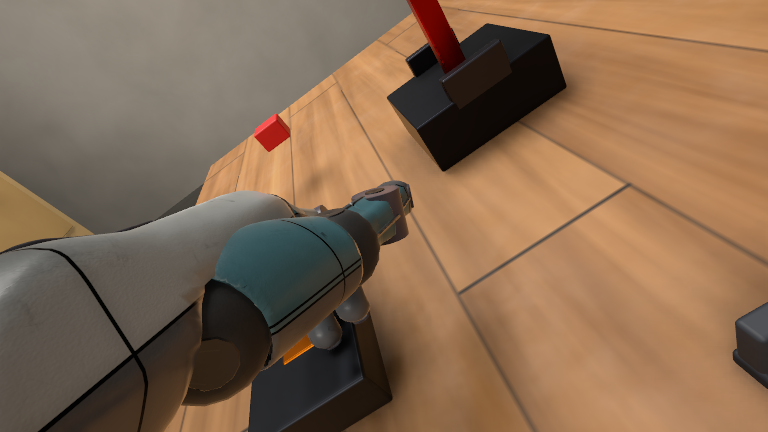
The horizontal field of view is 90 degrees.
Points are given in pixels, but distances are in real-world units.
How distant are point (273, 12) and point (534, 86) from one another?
2001 millimetres

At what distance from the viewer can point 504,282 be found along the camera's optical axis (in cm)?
22.6

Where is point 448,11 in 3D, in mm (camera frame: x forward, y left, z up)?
(672, -113, 359)

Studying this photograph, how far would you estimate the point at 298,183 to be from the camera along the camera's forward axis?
512 millimetres

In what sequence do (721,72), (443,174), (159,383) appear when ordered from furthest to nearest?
(443,174) → (721,72) → (159,383)

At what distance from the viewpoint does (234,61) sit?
2.022 meters

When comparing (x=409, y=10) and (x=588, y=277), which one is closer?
(x=588, y=277)

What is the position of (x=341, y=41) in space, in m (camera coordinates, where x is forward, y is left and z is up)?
(2.089, 0.232, 0.952)

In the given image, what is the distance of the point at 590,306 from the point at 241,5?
7.182 ft

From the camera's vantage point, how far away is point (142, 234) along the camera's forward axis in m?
0.086

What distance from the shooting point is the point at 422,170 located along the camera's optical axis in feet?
1.186

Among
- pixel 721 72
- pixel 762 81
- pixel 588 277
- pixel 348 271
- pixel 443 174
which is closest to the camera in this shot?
pixel 348 271

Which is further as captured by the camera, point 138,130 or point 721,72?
point 138,130

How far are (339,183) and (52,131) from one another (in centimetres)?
232.3

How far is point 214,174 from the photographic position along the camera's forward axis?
0.806 meters

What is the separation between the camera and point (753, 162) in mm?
193

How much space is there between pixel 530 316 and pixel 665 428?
2.79 inches

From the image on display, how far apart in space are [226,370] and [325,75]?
2.251 metres

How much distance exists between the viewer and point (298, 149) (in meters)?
0.610

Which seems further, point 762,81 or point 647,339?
point 762,81

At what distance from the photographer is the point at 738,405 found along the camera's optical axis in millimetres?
137

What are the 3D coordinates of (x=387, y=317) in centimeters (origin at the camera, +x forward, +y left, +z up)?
(25.9, -0.2, -6.9)

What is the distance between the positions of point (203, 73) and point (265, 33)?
39.0 cm
